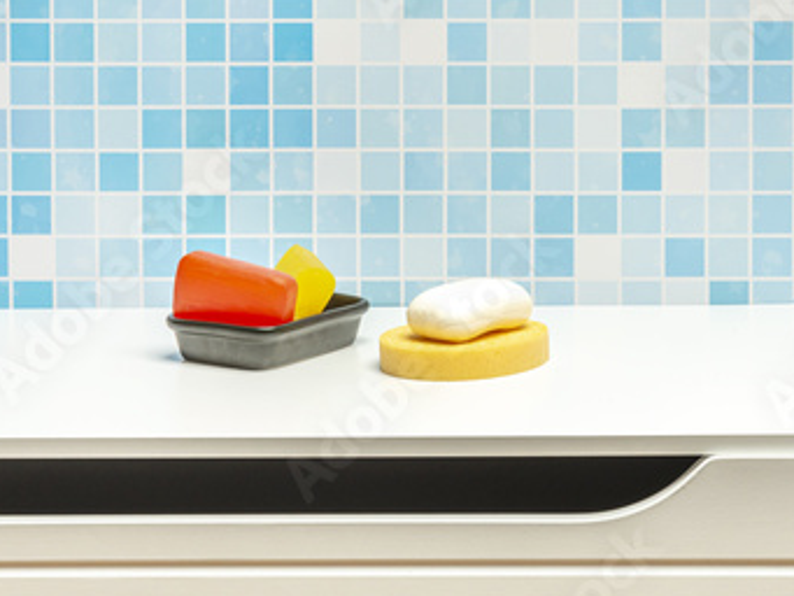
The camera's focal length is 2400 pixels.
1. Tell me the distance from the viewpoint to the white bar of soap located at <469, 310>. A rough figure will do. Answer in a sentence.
The estimated depth of the white bar of soap located at <469, 310> from the camera is 62 inches.
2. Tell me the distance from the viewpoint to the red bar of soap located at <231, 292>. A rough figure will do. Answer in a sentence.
The estimated depth of the red bar of soap located at <231, 292> from the camera is 64 inches.
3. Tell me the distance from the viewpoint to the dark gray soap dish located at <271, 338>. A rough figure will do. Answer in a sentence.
The estimated depth of the dark gray soap dish located at <271, 338> from the camera is 63 inches.
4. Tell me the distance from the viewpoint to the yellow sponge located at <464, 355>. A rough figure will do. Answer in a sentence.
The estimated depth of the yellow sponge located at <464, 355> from the camera is 62 inches.
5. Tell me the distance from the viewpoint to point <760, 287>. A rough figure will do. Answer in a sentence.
The estimated depth of point <760, 287> from the camera is 73 inches.
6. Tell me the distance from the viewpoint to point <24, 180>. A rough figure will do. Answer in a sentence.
The estimated depth of point <24, 180> from the camera is 73 inches.
